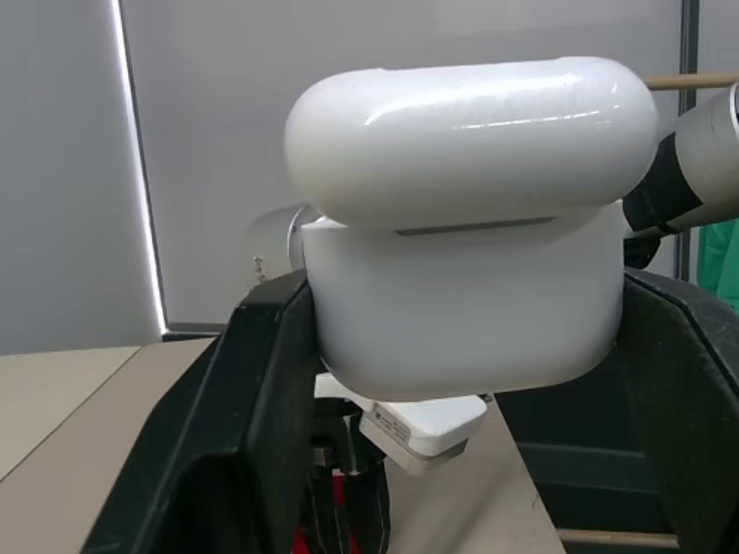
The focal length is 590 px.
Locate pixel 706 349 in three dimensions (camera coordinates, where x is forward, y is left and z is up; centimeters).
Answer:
(6.7, -4.0, -0.9)

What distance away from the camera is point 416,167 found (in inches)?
2.85

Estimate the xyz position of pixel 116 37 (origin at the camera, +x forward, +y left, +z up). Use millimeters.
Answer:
(1078, 459, 437)

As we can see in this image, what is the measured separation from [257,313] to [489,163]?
38 millimetres

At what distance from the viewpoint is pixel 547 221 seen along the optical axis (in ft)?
0.275

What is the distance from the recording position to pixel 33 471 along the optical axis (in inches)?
16.64

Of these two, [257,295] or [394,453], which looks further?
[394,453]

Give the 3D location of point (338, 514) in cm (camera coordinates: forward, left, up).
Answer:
(29.5, 1.5, -11.8)

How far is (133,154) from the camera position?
1136 millimetres

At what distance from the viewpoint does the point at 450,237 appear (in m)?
0.085

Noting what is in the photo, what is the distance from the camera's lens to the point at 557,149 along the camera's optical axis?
0.071 meters

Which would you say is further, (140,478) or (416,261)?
(416,261)

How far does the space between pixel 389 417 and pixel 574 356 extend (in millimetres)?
179

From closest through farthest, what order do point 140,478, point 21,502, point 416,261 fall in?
point 140,478
point 416,261
point 21,502

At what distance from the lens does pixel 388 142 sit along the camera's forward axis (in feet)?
0.235

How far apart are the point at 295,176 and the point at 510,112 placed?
0.029 meters

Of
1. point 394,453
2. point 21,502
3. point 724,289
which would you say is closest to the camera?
point 394,453

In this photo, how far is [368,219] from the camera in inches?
3.11

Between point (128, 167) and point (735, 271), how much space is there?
1073mm

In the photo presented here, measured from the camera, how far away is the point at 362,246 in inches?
3.41

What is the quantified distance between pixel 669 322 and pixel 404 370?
38 millimetres

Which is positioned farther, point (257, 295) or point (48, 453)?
point (48, 453)

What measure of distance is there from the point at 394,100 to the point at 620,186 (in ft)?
0.105
